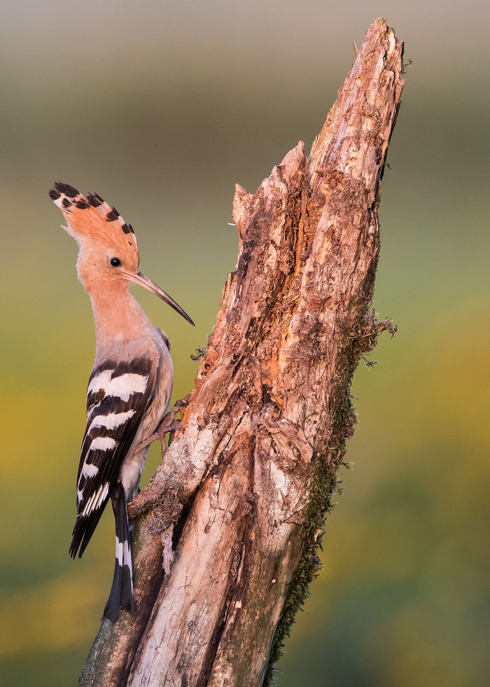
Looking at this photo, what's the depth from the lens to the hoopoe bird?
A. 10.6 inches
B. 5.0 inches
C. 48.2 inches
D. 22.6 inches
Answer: D
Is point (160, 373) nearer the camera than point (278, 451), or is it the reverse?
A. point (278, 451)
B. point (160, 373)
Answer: A
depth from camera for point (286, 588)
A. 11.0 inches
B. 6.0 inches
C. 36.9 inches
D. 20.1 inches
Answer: D
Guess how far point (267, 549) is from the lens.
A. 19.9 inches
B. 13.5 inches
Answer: A
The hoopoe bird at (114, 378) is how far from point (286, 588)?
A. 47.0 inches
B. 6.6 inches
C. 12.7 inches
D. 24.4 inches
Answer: B
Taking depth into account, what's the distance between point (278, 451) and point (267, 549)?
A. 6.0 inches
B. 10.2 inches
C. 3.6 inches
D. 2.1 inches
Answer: D
